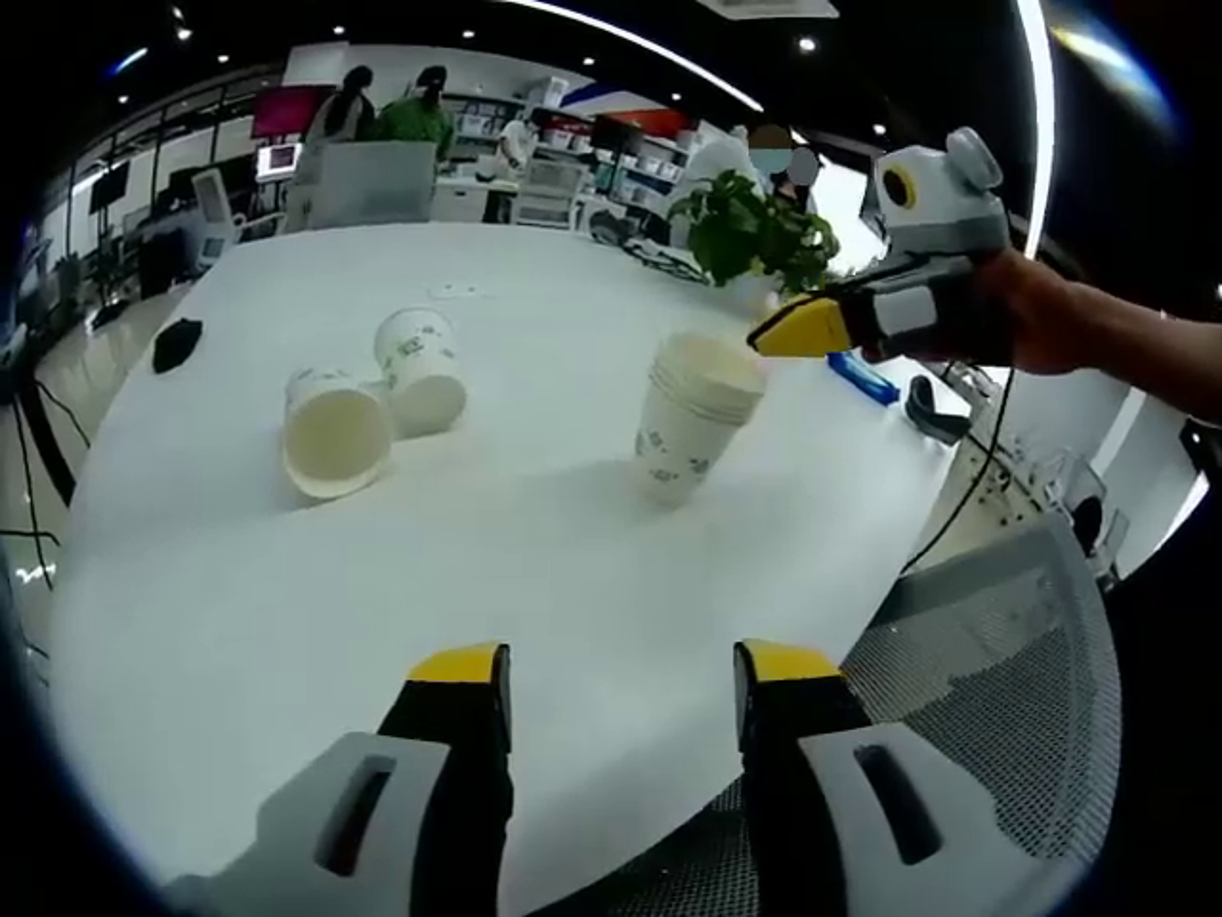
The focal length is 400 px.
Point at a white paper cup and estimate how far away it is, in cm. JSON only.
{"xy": [707, 386], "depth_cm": 22.4}
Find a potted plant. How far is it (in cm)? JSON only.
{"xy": [745, 234], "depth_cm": 67.0}
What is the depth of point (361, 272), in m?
0.50
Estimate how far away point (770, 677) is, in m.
0.08
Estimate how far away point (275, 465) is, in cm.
21.0
